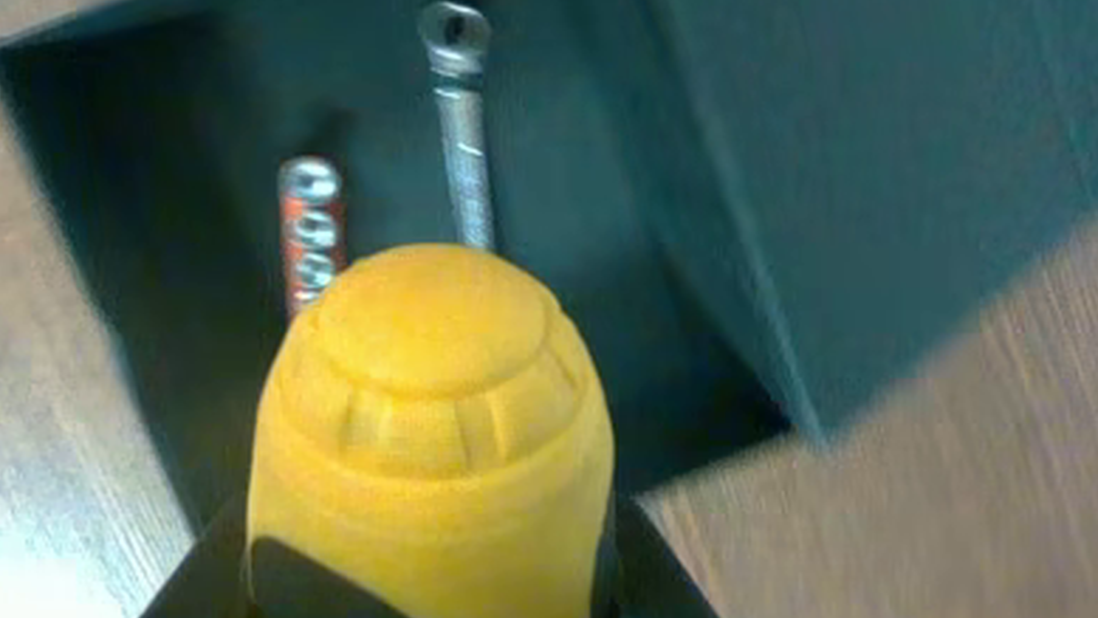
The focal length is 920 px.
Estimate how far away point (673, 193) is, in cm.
30.8
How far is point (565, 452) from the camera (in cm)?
7.6
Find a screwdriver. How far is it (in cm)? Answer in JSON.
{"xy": [427, 548], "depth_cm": 7.2}
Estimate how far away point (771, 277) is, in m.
0.268
